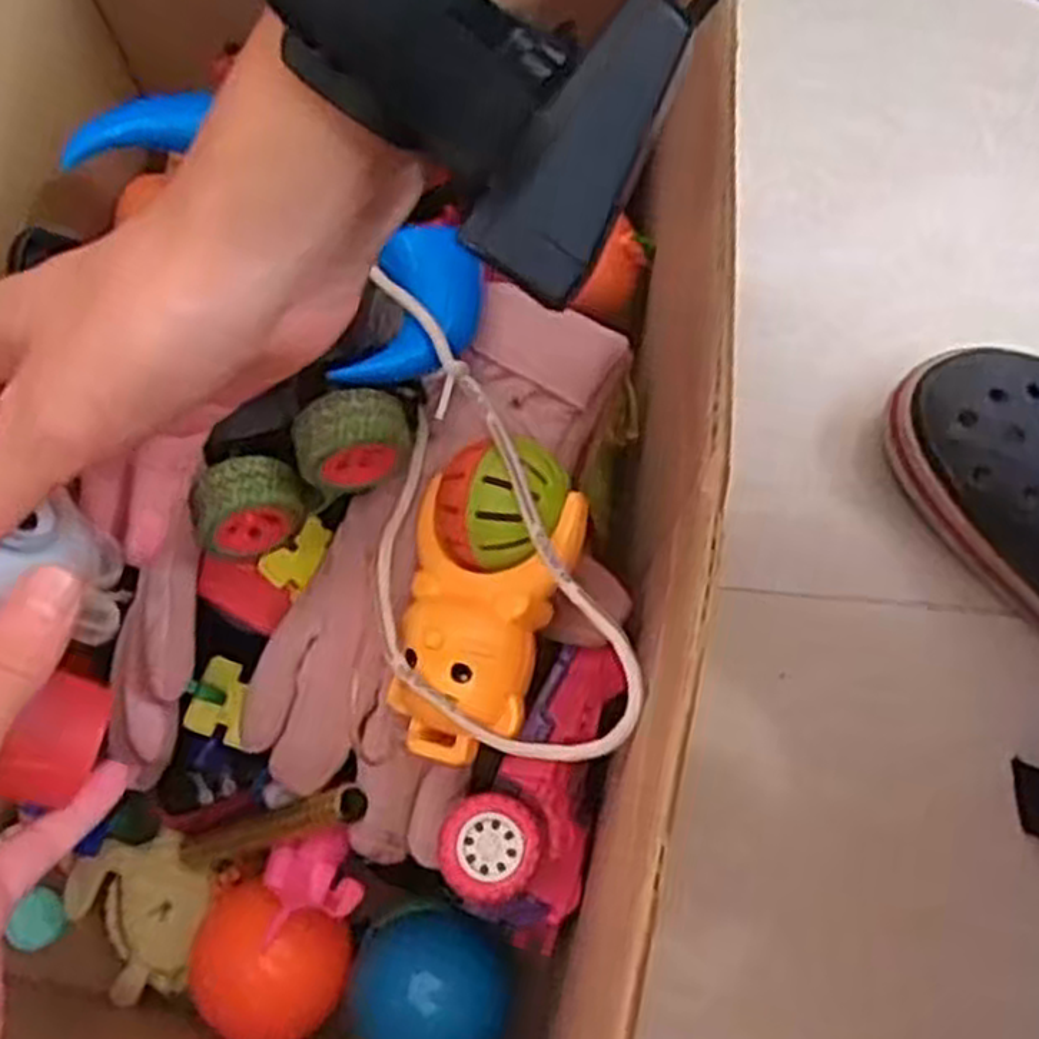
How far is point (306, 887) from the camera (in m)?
0.401
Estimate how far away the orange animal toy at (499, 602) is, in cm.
35.5
